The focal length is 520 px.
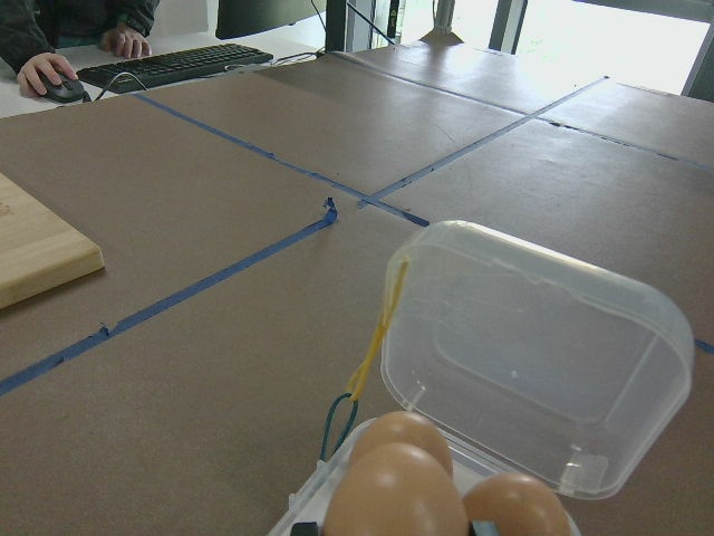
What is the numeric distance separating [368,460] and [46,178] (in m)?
0.459

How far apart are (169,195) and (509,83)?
27.38 inches

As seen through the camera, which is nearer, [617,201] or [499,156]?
[617,201]

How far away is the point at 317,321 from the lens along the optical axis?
13.63 inches

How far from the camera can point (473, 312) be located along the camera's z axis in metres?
0.196

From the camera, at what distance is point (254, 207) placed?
0.468 metres

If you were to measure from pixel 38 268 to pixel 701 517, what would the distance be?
402 mm

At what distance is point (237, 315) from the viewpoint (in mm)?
344

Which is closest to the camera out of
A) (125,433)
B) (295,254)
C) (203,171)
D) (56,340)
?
(125,433)

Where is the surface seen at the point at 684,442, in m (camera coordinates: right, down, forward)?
(0.183, 0.096, 0.290)

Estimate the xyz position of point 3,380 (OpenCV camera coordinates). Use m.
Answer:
(-0.193, 0.059, 0.281)

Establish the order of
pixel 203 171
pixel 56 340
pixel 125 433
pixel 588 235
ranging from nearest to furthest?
pixel 125 433 → pixel 56 340 → pixel 588 235 → pixel 203 171

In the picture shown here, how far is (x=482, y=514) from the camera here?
6.89 inches

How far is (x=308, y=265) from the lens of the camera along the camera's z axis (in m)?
0.400

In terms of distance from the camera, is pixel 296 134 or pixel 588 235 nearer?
pixel 588 235

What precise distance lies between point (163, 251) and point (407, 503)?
318mm

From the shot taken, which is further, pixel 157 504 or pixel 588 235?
pixel 588 235

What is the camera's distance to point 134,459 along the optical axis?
0.819 ft

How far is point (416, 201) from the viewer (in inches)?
20.02

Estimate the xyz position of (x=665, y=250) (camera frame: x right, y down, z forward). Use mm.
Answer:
(280, -19, 471)

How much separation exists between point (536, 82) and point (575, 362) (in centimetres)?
89.4

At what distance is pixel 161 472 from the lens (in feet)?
0.805

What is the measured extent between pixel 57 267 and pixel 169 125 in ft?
1.058
